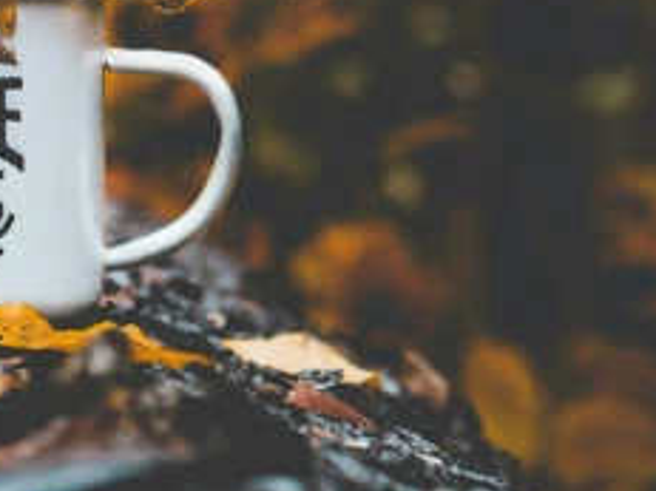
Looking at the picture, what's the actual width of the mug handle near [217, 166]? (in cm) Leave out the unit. 4.0
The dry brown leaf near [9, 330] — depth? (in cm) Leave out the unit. 58.8
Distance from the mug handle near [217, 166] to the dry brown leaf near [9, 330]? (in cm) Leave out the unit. 7.9
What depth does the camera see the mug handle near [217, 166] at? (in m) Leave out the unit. 0.635
